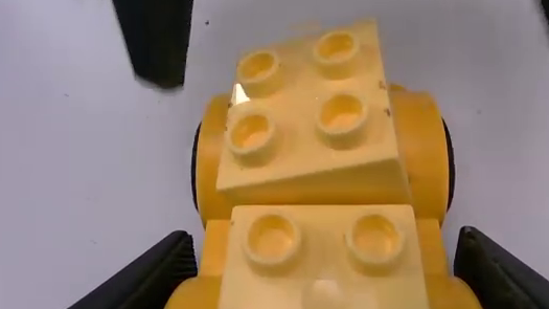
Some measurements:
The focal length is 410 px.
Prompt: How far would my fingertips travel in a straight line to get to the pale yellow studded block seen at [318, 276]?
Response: 32 mm

